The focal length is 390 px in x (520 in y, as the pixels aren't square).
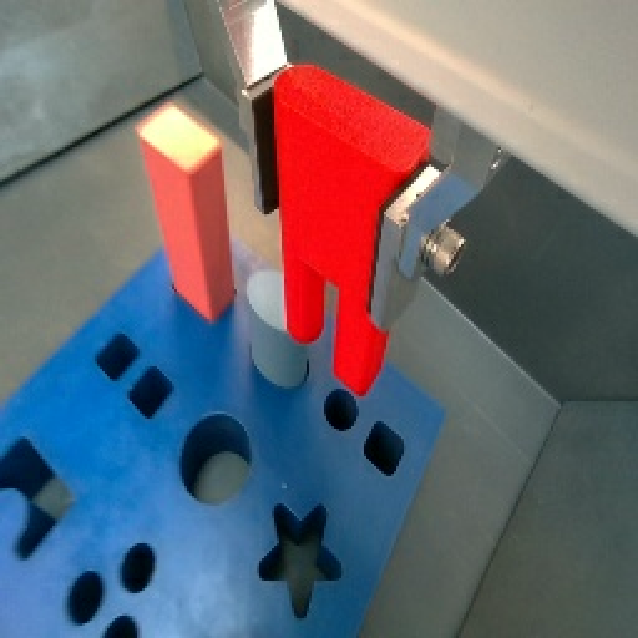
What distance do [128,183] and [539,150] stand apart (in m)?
0.419

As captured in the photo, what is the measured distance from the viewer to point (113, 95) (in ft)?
1.456

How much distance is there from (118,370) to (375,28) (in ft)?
0.870

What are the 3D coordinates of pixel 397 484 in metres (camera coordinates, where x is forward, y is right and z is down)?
(0.238, 0.053, 0.077)

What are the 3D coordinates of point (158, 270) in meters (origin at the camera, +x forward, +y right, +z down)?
(0.296, -0.117, -0.028)

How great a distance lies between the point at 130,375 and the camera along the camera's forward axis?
255mm

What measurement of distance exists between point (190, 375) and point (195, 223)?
0.080 meters

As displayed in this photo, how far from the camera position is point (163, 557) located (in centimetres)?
21.0

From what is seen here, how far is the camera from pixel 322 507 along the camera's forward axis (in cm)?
23.0

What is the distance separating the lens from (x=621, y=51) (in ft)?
0.183

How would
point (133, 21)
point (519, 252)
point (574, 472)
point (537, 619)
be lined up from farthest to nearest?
1. point (133, 21)
2. point (519, 252)
3. point (574, 472)
4. point (537, 619)

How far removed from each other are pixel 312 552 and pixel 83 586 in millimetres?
136

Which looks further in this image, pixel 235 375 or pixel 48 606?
pixel 235 375

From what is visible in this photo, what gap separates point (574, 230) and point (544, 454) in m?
0.129

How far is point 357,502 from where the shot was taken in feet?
0.760

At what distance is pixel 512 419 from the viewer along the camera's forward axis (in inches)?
12.57

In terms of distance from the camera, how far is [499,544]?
26.8 centimetres

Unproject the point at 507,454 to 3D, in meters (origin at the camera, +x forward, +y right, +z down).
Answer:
(0.305, 0.155, 0.081)

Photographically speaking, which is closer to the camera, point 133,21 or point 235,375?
point 235,375

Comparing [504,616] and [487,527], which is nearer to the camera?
[504,616]

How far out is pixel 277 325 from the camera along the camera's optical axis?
22.1cm

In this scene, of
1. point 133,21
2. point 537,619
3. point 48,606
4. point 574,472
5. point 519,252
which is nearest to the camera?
point 48,606

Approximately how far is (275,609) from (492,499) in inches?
6.95
